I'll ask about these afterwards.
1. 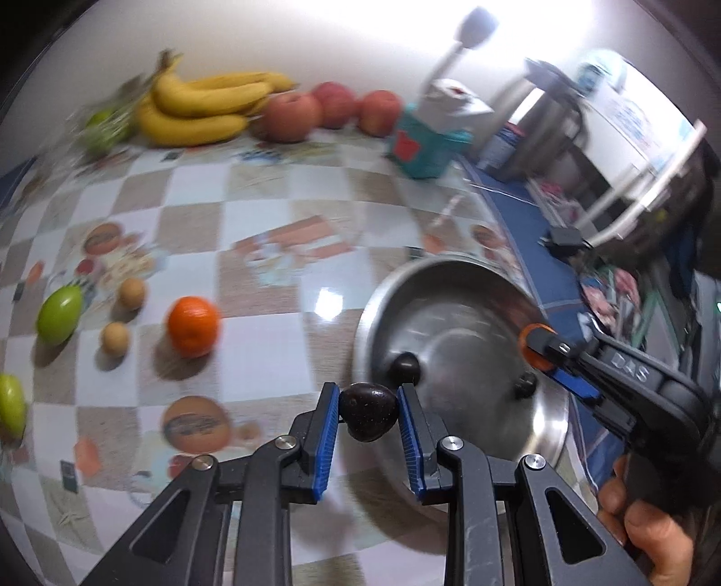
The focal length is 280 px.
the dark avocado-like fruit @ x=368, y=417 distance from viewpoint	4.3 in
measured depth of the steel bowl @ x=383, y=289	7.9 in
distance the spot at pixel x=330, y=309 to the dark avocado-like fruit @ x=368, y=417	4.8 in
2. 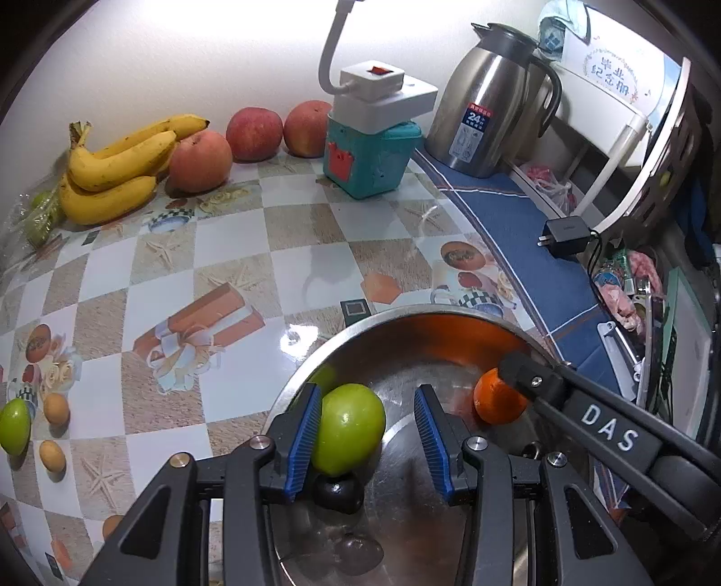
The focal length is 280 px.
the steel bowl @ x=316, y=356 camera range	5.7 in
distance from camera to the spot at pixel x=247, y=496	2.0 in
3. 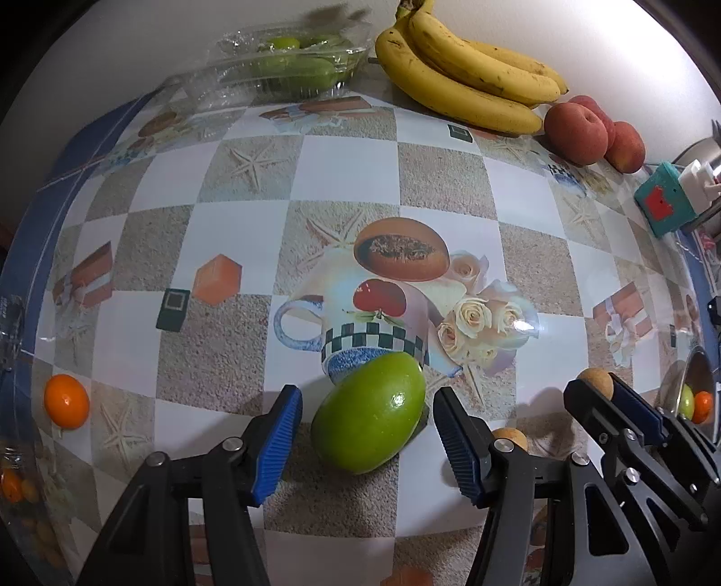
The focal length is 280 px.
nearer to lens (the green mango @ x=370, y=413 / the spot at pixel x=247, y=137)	the green mango @ x=370, y=413
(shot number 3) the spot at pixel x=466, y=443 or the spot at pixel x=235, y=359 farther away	the spot at pixel x=235, y=359
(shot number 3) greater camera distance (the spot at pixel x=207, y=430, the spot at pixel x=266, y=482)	the spot at pixel x=207, y=430
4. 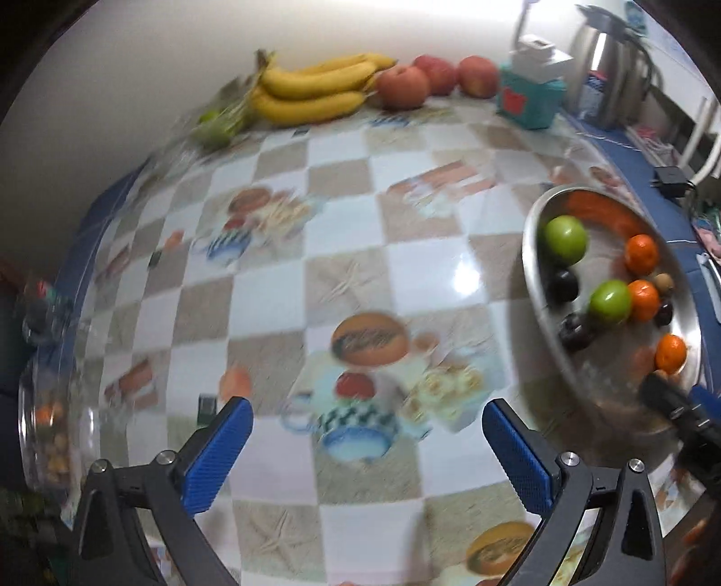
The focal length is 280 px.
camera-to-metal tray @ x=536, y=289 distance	5.9 in
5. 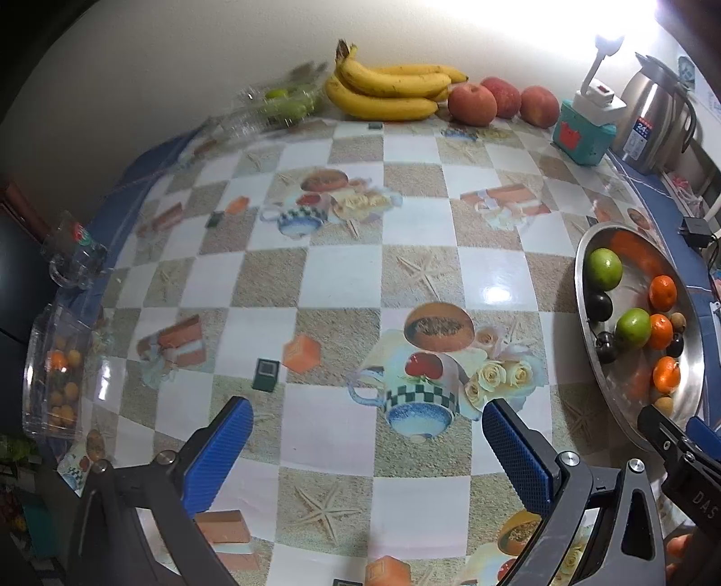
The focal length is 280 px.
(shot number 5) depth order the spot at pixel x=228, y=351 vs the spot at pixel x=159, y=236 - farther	the spot at pixel x=159, y=236
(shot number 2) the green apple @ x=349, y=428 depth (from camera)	5.0 in
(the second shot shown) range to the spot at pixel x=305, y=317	7.5 in
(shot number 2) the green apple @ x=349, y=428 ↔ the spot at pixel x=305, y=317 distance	3.5 in
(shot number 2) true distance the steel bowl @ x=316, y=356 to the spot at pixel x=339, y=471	2.4 in
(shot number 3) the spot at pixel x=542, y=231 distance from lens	6.4 in
